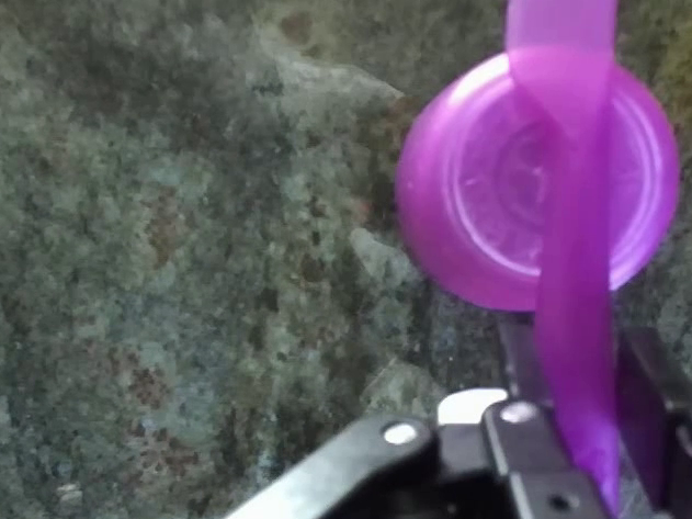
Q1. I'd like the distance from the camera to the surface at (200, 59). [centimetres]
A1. It's roughly 26.2 cm from the lens.

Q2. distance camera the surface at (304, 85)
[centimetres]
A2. 25.9 cm or so.

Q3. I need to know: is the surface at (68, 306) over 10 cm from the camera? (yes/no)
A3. yes

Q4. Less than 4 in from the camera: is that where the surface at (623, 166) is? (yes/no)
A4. no

